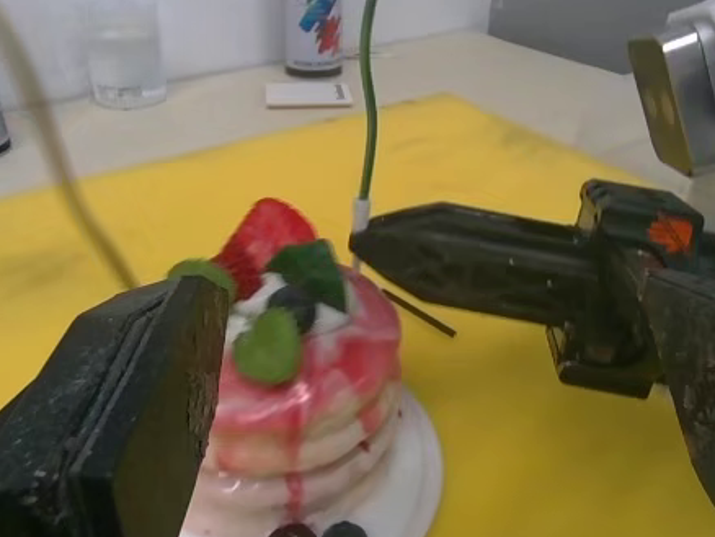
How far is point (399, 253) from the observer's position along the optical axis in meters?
0.20

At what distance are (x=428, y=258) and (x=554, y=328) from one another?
0.151 ft

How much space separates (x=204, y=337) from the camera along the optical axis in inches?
3.46

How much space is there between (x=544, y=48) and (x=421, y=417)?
0.71 metres

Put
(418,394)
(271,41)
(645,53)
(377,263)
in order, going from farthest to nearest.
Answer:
1. (271,41)
2. (418,394)
3. (377,263)
4. (645,53)

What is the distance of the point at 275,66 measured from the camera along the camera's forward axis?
27.09 inches

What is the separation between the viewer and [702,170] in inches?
6.40

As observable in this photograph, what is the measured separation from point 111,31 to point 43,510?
57.4cm

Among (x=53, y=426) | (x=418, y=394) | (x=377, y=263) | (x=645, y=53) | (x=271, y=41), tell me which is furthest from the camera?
(x=271, y=41)

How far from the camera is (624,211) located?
0.18 m

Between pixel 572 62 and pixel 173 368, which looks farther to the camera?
pixel 572 62

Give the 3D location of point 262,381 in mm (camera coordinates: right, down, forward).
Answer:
(-25, 28, 167)

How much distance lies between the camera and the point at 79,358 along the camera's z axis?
6.9cm

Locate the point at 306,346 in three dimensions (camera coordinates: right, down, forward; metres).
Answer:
(-0.014, 0.021, 0.174)

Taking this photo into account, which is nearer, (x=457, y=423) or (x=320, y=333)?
(x=320, y=333)

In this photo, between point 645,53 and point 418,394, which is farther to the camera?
point 418,394

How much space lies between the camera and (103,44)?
1.802 ft

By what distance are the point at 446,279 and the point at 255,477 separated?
79 millimetres

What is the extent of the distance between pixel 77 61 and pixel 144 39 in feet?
0.22

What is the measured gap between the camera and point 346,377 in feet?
0.58

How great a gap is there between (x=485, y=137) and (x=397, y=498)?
0.35 metres

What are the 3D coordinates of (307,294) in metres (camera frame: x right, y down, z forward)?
(-0.014, 0.007, 0.180)

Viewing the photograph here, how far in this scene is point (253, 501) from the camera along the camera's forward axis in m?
0.18
